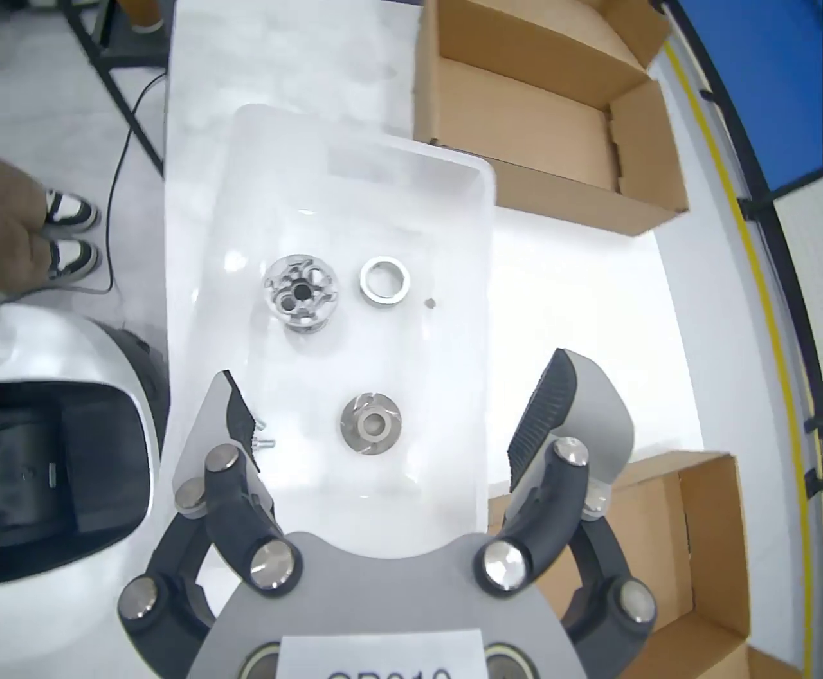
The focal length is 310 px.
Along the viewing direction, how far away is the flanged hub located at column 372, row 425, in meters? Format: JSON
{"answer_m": 0.279}
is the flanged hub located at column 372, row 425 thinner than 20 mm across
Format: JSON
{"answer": false}
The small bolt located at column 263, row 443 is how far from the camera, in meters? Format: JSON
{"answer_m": 0.255}
